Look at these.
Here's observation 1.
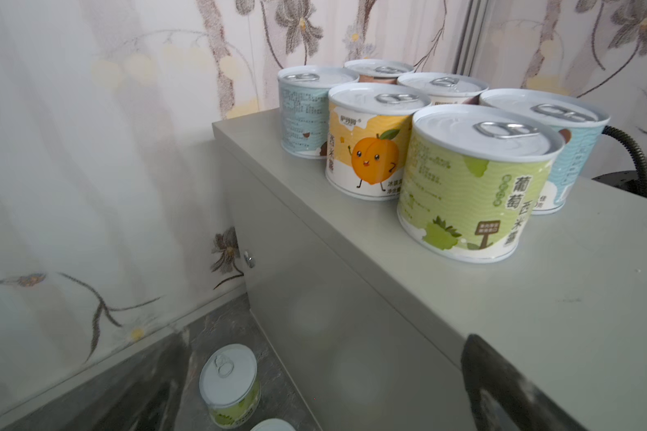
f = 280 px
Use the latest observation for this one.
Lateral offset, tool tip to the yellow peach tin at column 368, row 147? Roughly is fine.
Right 3 cm.
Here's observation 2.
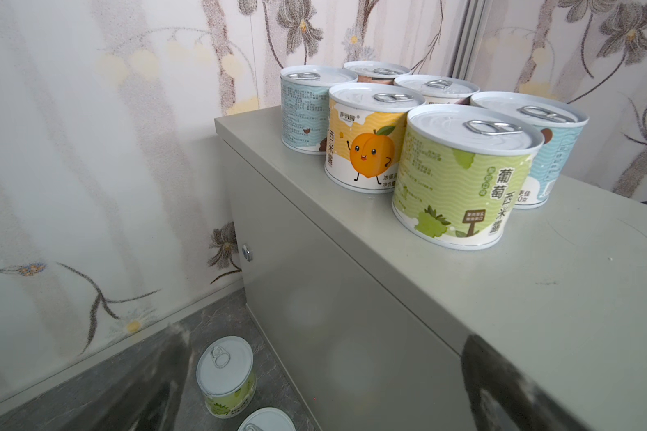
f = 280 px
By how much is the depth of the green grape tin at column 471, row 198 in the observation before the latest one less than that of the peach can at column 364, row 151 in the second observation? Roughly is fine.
6 cm.
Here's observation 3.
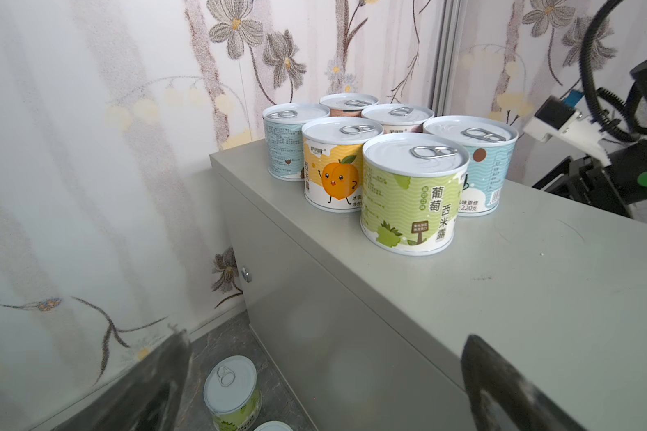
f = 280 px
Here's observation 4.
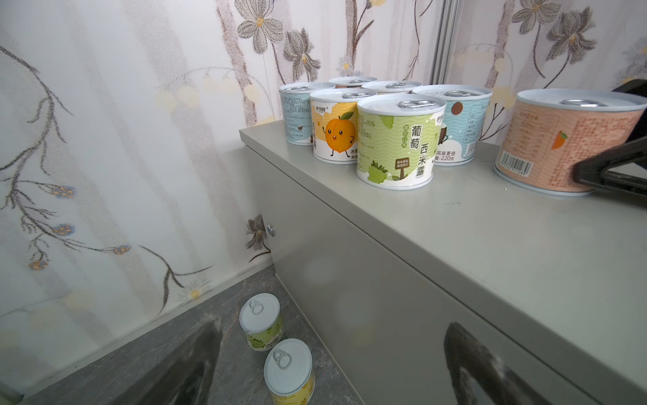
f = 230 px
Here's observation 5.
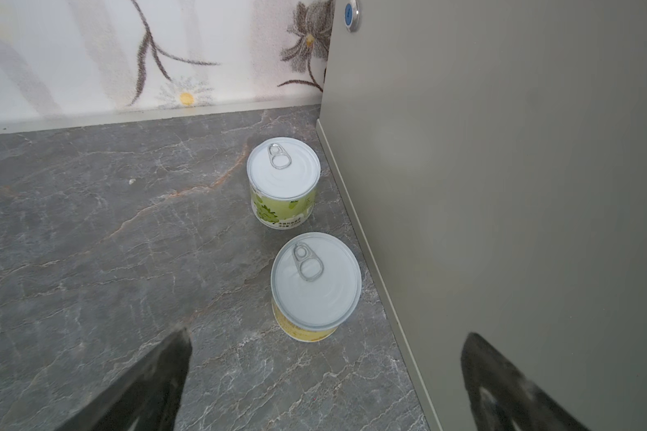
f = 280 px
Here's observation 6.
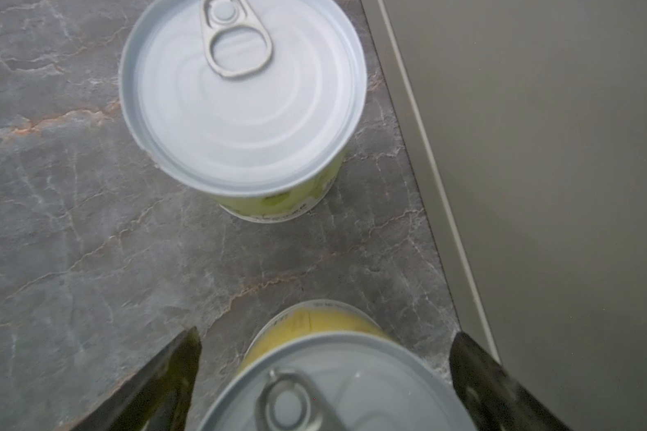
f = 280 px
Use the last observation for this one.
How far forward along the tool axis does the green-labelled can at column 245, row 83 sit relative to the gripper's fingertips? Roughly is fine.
3 cm.
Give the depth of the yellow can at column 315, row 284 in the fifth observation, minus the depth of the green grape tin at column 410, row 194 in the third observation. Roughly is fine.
5 cm.
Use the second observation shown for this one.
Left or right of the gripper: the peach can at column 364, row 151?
Right.
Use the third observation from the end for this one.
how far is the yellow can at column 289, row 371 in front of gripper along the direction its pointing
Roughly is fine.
14 cm.
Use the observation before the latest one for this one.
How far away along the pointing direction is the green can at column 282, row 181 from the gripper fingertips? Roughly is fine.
19 cm.
